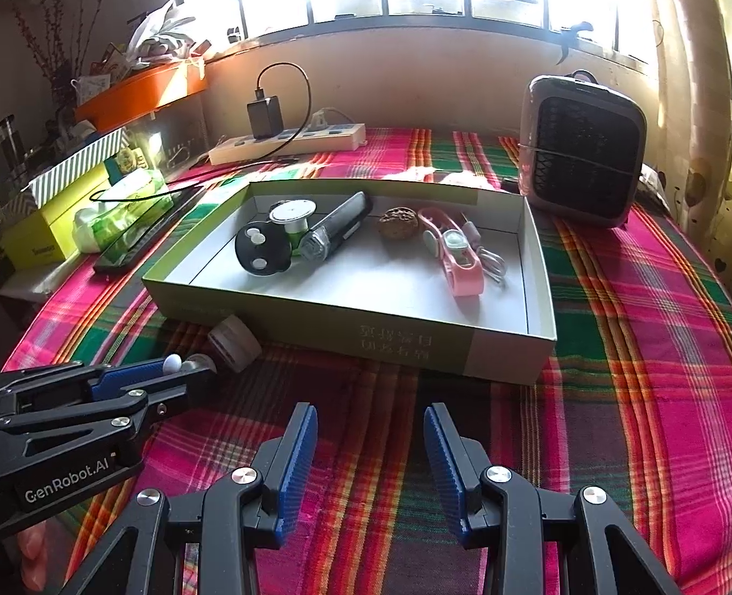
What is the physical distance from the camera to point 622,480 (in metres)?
0.102

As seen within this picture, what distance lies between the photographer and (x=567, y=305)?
187mm

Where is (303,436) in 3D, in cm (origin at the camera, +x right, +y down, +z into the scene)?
(-2.0, 4.3, 9.6)

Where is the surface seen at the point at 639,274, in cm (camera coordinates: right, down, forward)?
(23.0, -2.6, 20.8)

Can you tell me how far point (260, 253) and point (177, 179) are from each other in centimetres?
39.0

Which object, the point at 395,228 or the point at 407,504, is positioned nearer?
the point at 407,504

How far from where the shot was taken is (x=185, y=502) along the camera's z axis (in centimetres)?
6.5

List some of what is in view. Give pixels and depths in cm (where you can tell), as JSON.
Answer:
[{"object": "orange shelf", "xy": [138, 93], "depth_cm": 37.8}, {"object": "pale wall", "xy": [423, 74], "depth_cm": 47.6}, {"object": "pink-and-green plaid cloth", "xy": [665, 371]}]

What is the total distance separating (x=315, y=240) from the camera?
0.216m

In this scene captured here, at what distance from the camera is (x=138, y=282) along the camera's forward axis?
0.253 metres

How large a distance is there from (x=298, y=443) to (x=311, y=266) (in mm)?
155

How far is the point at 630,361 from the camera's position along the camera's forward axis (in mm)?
149

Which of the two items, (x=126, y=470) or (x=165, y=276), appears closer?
(x=126, y=470)

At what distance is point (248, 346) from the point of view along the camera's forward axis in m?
0.159

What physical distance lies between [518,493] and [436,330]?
81 mm

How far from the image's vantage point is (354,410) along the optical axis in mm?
149

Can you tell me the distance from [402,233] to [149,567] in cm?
22.7

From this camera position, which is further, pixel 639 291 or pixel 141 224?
pixel 141 224
